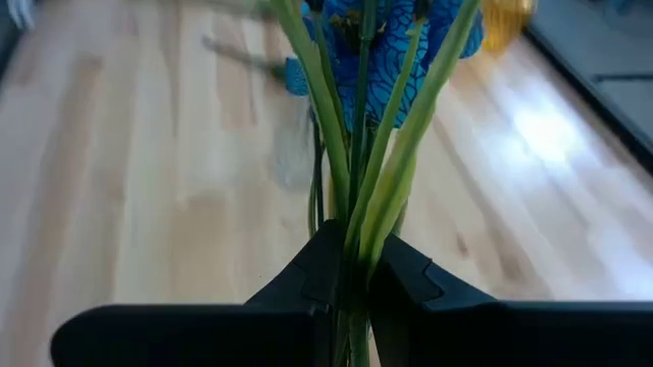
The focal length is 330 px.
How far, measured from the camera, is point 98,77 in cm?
39.3

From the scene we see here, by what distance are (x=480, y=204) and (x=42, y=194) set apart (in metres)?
0.42

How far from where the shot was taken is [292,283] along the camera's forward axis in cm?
6.5

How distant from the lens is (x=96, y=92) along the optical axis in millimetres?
378

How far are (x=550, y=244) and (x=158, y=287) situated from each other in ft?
1.20

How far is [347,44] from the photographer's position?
106mm

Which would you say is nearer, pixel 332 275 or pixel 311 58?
pixel 332 275

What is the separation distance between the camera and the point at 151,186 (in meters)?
0.32

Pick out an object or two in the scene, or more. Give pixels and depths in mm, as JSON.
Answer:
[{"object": "blossoms", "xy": [378, 51], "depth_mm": 103}]

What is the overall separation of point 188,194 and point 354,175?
25.5 centimetres

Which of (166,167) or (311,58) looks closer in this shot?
(311,58)

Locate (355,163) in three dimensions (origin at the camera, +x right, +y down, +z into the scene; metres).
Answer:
(0.010, -0.005, 0.103)

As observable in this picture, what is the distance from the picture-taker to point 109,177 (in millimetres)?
317

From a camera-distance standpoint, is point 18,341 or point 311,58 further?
point 18,341

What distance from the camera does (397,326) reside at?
6.9 cm

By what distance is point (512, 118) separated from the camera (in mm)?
430

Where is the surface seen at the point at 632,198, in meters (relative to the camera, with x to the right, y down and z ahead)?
(0.351, 0.020, 0.373)

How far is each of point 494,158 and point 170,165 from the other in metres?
0.36
